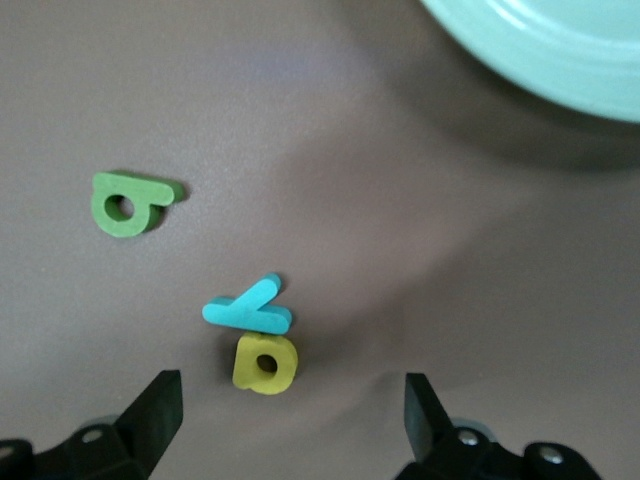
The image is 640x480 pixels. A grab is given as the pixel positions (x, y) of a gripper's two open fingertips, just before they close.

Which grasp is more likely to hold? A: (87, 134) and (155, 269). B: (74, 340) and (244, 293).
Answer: A

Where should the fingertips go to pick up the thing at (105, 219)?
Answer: [[135, 261], [144, 146]]

